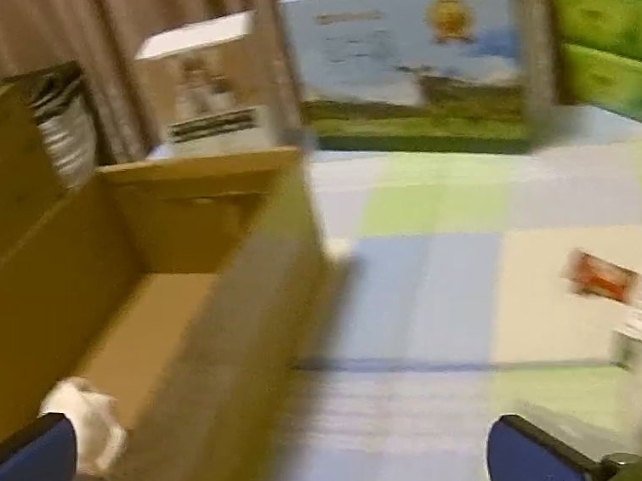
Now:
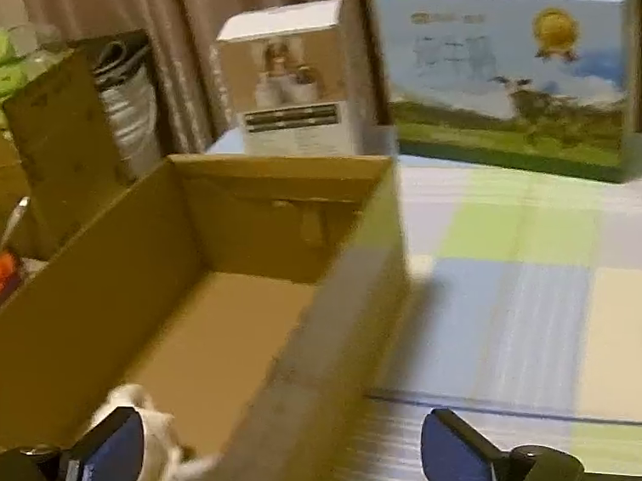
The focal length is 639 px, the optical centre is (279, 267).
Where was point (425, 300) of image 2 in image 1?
[344, 277]
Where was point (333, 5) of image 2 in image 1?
[244, 17]
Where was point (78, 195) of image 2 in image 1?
[25, 226]
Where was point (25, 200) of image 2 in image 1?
out of view
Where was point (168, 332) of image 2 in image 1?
[111, 331]
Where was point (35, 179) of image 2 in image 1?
out of view
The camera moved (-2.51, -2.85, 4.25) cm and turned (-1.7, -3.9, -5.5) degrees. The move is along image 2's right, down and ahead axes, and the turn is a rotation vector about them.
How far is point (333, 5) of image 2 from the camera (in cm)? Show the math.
In image 1: (244, 17)
Lens distortion: too large to triangulate
Estimated depth ≈ 68.9 cm
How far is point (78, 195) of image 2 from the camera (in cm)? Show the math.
In image 1: (25, 226)
Lens distortion: too large to triangulate
Estimated depth ≈ 143.0 cm
